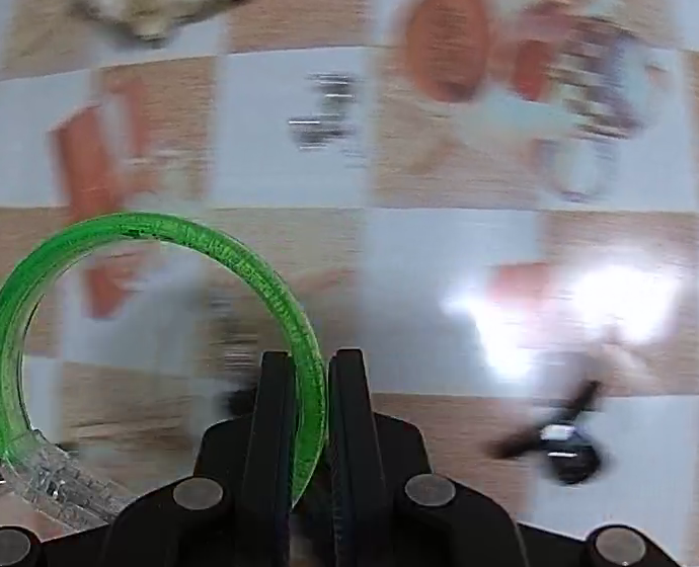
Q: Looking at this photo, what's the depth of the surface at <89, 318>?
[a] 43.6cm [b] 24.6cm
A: [b]
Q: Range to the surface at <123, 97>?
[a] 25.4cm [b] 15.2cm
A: [a]
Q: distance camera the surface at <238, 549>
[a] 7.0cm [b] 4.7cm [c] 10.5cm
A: [a]
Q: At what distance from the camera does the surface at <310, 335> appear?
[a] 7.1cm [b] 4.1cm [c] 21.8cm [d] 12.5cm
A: [d]
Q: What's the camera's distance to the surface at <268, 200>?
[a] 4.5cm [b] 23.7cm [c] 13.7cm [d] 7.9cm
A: [b]
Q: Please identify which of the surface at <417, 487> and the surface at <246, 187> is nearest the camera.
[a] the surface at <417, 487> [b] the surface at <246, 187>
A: [a]
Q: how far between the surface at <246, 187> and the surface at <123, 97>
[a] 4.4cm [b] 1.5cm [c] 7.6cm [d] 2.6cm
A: [c]
